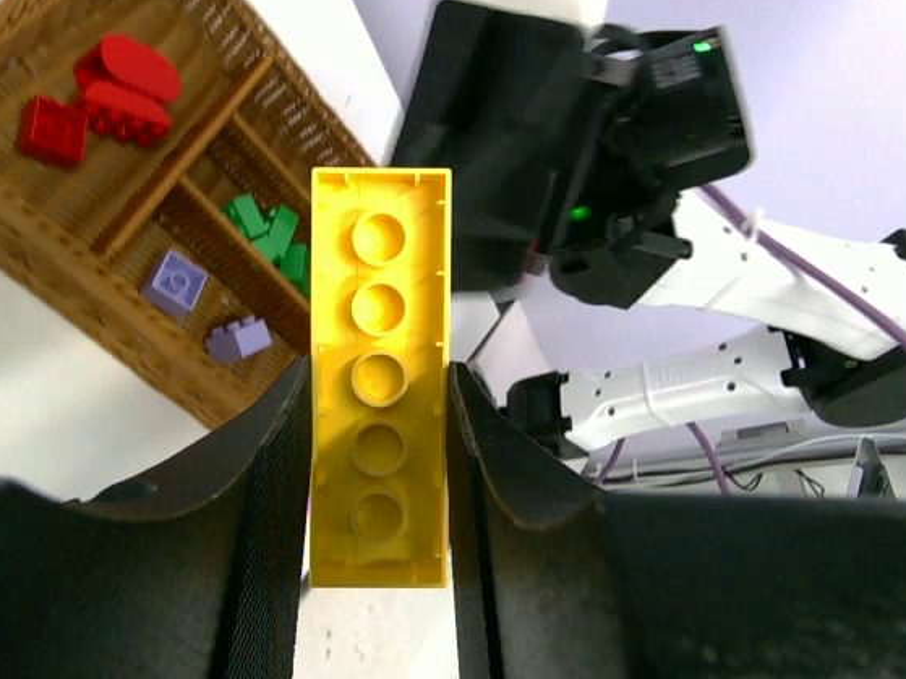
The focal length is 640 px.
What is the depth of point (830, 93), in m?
0.660
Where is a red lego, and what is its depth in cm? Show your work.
Pixel: (51, 132)
Edges: (43, 159), (63, 106)
Size in the image = √((63 - 43)² + (159 - 106)²) = 57 px
Physical size ≈ 3.6 cm
Distance = focal length × physical size / size in the image = 640 × 3.6 / 57 = 40.4 cm
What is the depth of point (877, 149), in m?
0.664
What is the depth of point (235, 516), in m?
0.074
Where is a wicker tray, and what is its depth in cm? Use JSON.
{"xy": [235, 83], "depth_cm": 51.7}
